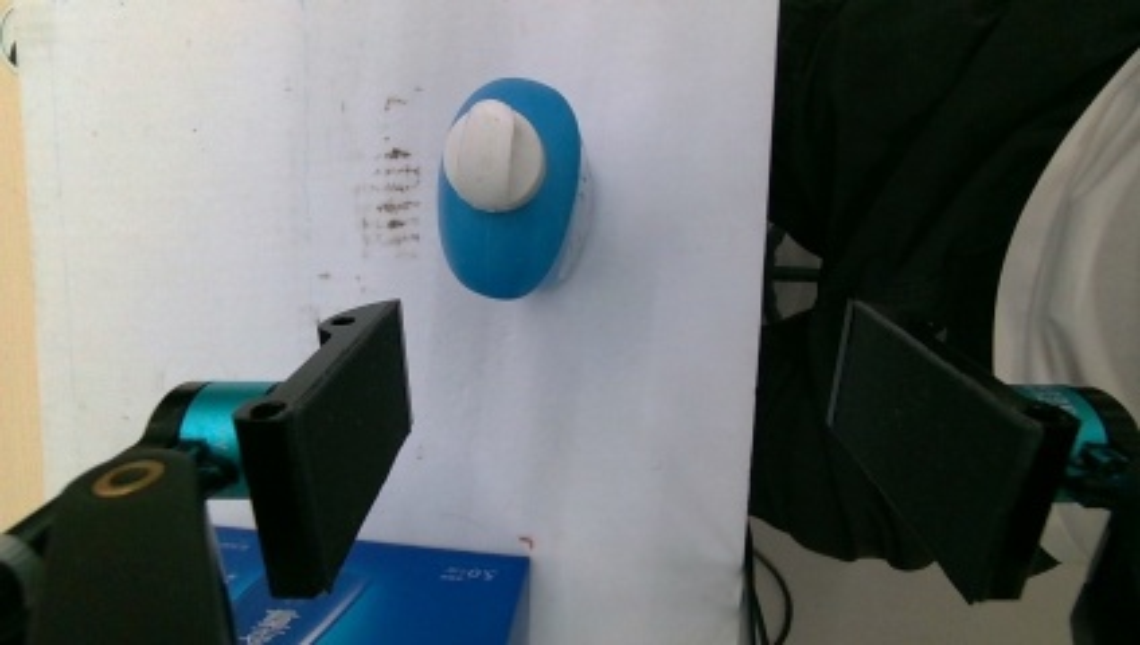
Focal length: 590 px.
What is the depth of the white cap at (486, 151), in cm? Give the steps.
Actual size ≈ 3.4 cm
Edges: (456, 121), (530, 195)
Size in pixels = √((530 - 456)² + (195 - 121)²) = 105 px
Distance from the camera = focal length × actual size / size in pixels = 590 × 3.4 / 105 = 19.1 cm
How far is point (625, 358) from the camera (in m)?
0.38
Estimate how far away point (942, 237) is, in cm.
35.4
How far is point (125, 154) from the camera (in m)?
0.40
